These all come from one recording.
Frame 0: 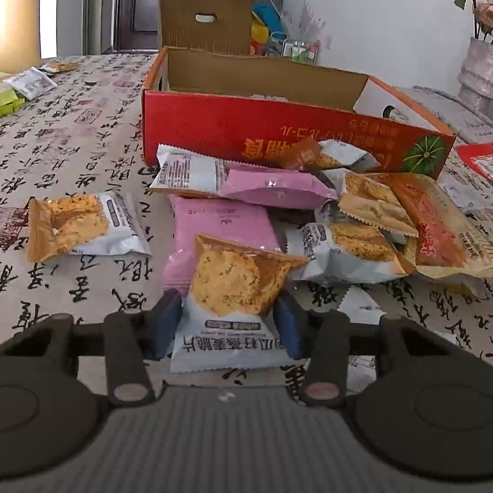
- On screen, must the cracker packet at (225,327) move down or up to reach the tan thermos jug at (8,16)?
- up
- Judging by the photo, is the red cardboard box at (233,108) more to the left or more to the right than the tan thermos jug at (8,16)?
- right
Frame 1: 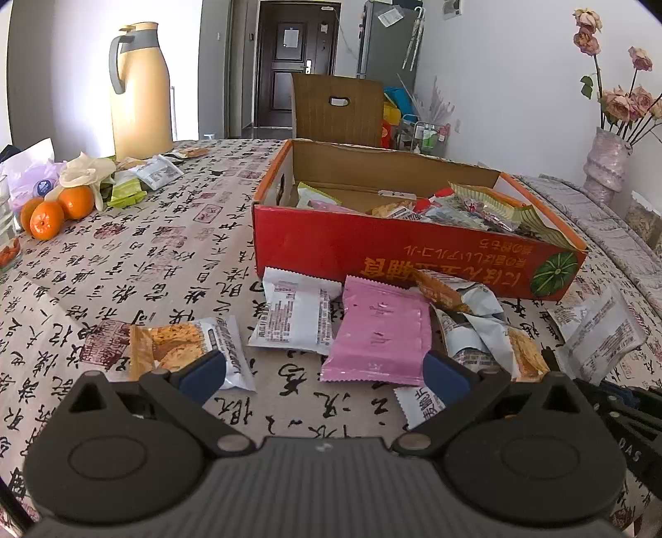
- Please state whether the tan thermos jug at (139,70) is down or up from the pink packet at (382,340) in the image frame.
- up
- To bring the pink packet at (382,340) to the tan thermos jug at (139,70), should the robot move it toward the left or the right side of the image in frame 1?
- left
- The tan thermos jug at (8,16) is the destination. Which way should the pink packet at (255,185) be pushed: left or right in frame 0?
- left
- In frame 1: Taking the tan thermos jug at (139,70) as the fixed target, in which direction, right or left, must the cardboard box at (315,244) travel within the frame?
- left
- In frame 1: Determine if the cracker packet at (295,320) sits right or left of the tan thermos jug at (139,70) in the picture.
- right
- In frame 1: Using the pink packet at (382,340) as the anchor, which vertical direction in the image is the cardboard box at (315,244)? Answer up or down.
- up
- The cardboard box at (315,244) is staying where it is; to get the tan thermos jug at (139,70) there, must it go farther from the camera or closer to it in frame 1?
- closer
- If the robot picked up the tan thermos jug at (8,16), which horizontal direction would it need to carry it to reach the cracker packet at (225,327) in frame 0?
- right
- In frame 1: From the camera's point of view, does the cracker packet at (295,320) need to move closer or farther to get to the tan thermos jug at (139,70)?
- farther
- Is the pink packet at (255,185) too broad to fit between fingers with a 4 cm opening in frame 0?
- no
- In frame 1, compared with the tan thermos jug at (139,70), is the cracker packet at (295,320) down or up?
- down
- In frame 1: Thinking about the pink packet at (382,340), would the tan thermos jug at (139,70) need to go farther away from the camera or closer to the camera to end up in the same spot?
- closer
